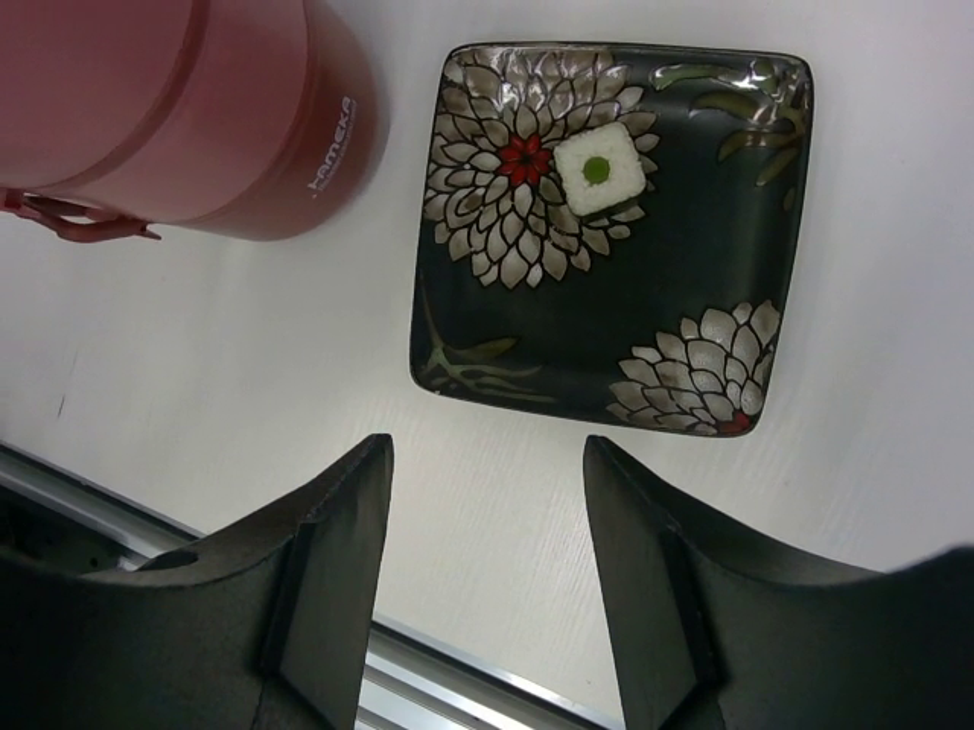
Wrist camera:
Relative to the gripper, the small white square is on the right.
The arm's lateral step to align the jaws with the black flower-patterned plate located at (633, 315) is 79 mm right.
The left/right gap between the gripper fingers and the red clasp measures 178 mm left.
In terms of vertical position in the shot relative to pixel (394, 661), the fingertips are further up.
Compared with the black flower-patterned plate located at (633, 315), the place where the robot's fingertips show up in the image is lower.
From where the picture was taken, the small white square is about 301 mm away.
